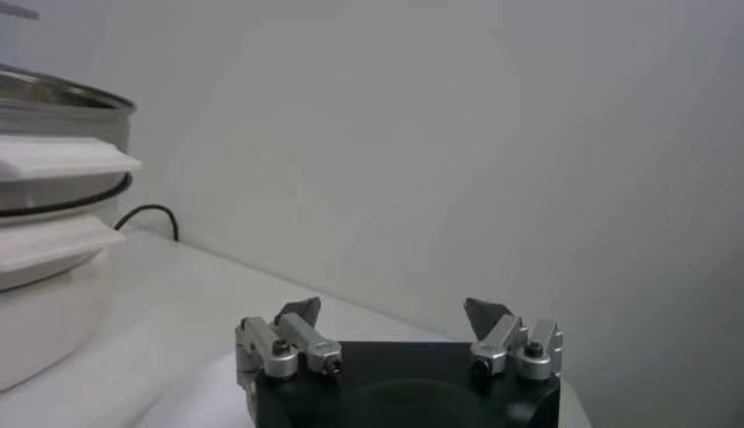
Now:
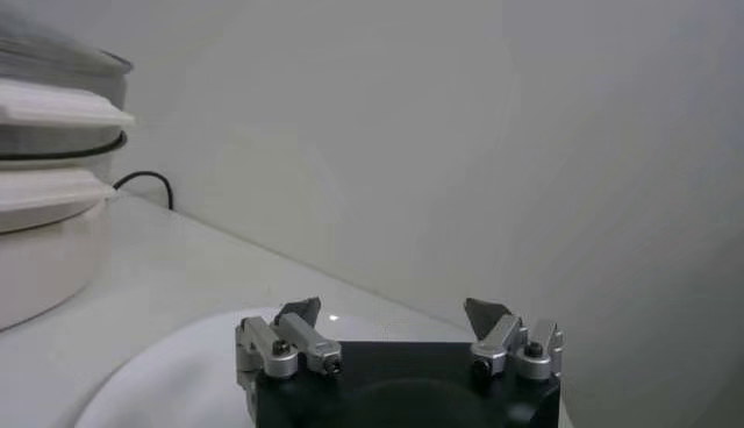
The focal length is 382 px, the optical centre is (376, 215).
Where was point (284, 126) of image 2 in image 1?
[285, 151]
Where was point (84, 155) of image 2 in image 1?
[90, 202]
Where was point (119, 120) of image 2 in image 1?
[126, 166]
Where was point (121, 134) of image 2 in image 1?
[126, 175]
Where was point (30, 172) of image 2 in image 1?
[38, 225]
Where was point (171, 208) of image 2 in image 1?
[177, 240]
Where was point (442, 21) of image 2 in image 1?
[438, 39]
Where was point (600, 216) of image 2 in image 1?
[610, 225]
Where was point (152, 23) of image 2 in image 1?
[149, 58]
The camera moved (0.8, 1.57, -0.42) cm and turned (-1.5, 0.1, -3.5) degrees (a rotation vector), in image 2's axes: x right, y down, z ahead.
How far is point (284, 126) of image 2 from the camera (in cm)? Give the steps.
Same point in image 1: (285, 151)
Lens distortion: small
Corrected for the turn = (285, 151) rotated by (1.5, -0.1, 3.5) degrees = (288, 135)
Shift in y = 135 − 126 = 9 px, too small to triangulate
Estimated depth ≈ 55.0 cm
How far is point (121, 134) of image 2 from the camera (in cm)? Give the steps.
Same point in image 1: (126, 175)
Lens distortion: small
Corrected for the turn = (126, 175) rotated by (1.5, -0.1, 3.5) degrees = (127, 150)
Shift in y = 150 − 134 = 16 px
Pixels from centre = 150 − 215 = -65 px
Depth = (focal length × move down − pixels from centre × move ahead) ÷ shift = (382 × 1.57 − (-65) × (-0.42)) ÷ 16 = (599.74 − 27.3) ÷ 16 = 572.44 ÷ 16 = 35.8 cm
